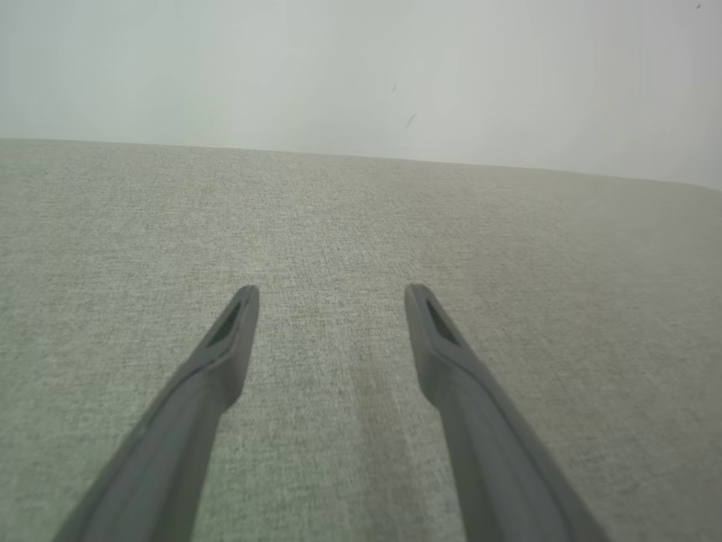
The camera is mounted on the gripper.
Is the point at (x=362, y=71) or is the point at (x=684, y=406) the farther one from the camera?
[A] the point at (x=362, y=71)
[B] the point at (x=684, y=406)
[A] the point at (x=362, y=71)
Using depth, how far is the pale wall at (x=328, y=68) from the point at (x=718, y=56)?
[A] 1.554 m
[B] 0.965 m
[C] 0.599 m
[C] 0.599 m
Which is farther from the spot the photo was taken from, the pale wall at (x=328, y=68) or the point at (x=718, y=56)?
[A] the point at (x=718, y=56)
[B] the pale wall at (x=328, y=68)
[A] the point at (x=718, y=56)
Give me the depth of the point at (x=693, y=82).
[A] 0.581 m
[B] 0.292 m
[A] 0.581 m
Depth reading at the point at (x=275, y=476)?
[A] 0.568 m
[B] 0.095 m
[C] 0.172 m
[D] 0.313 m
[B] 0.095 m
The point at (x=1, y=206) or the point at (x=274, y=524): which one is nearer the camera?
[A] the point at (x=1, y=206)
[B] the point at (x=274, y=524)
[B] the point at (x=274, y=524)
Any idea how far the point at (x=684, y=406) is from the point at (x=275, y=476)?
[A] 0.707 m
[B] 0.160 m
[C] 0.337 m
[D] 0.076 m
[B] 0.160 m
